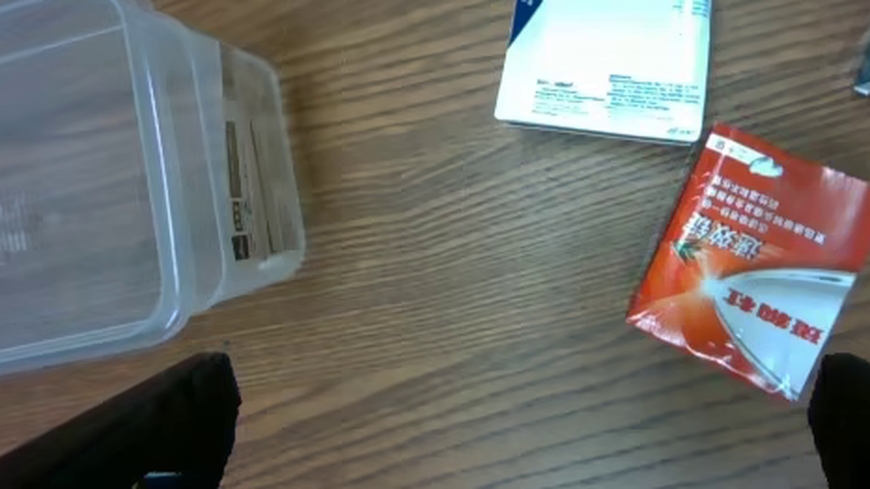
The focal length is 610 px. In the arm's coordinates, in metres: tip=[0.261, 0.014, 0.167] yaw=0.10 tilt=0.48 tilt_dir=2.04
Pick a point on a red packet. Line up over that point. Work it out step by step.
Red packet: pixel (775, 223)
Going straight down, the gripper lands at: (591, 250)
Gap right in the image ≈ 0.071 m
Gap up in the image ≈ 0.017 m
Image right, in the arm's axes = (cos(yaw), sin(yaw)) = (cos(0.10), sin(0.10)) = (0.995, 0.100)
Image up, in the arm's axes = (-sin(yaw), cos(yaw)) = (-0.100, 0.995)
Move = gap right · image right + gap up · image up = 0.071 · (0.995, 0.100) + 0.017 · (-0.100, 0.995) = (0.069, 0.024) m
New position = tip + move = (0.261, 0.014) + (0.069, 0.024) = (0.330, 0.038) m
Length of the move = √(0.069² + 0.024²) = 0.073 m
Lined up already (within 0.02 m)? 0.073 ≥ 0.02, so no
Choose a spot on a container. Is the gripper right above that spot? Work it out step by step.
Container: pixel (112, 204)
Going straight down, the gripper lands at: (591, 250)
Gap right in the image ≈ -0.260 m
Gap up in the image ≈ 0.016 m
Image right, in the arm's axes = (cos(yaw), sin(yaw)) = (cos(0.10), sin(0.10)) = (0.995, 0.100)
Image up, in the arm's axes = (-sin(yaw), cos(yaw)) = (-0.100, 0.995)
Move = gap right · image right + gap up · image up = -0.260 · (0.995, 0.100) + 0.016 · (-0.100, 0.995) = (-0.260, -0.010) m
New position = tip + move = (0.261, 0.014) + (-0.260, -0.010) = (0.001, 0.004) m
Length of the move = √((-0.260)² + (-0.010)²) = 0.260 m
Lined up (within 0.02 m)? 0.260 ≥ 0.02, so no
